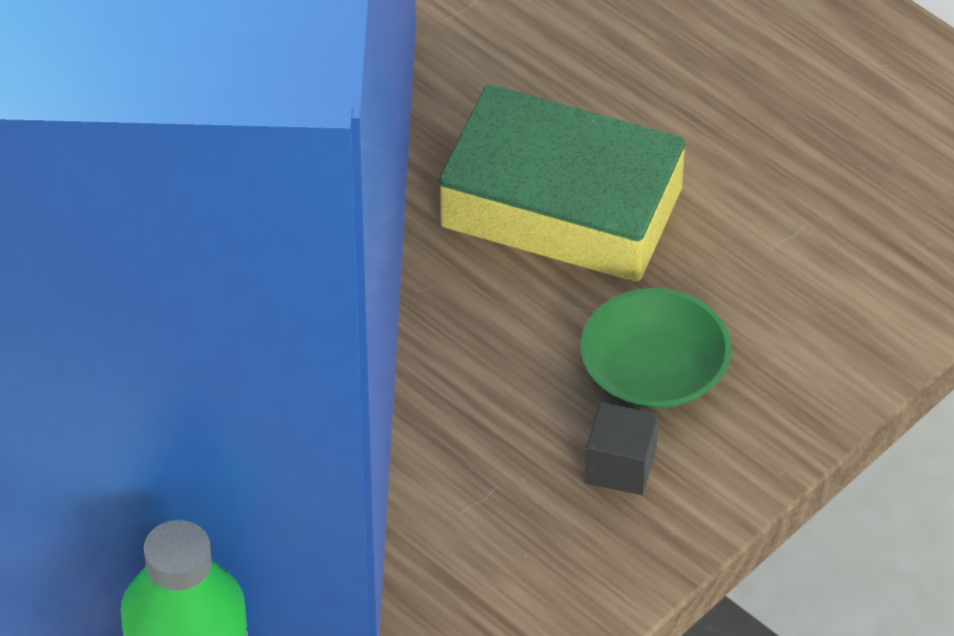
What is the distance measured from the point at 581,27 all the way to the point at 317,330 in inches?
20.75

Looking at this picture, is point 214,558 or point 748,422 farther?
point 748,422

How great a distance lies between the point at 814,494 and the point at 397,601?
0.731 feet

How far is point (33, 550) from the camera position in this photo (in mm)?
1894

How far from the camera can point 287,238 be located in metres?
1.71

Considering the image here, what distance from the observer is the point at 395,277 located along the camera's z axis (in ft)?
6.73

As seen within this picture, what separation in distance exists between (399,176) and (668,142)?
15.3cm

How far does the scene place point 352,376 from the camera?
5.844 ft

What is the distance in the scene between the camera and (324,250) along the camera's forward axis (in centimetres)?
171.4

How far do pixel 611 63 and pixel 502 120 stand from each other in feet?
0.35

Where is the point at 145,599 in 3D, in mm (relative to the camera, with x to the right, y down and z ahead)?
(-151, 129, 1837)

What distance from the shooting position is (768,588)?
277.1 cm

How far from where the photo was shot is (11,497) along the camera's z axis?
1.86 metres

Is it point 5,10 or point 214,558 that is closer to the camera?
point 5,10

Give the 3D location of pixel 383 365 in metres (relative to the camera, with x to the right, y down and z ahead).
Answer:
(-0.045, 0.023, 1.941)

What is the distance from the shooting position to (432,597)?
1998mm

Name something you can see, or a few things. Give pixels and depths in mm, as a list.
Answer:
- cube [621, 448]: 2018 mm

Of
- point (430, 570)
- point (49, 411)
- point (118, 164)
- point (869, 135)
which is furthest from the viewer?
point (869, 135)
